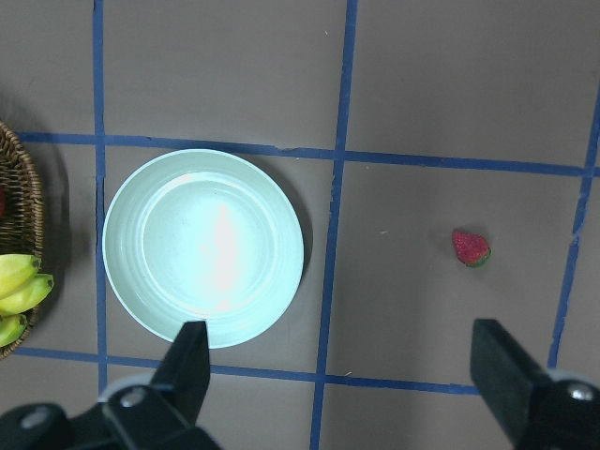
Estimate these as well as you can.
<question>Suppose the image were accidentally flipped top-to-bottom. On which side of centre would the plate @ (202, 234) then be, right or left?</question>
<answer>left</answer>
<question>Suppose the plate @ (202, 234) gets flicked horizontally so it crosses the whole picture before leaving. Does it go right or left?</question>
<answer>right</answer>
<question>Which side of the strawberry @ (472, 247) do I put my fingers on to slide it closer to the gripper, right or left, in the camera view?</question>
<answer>right</answer>
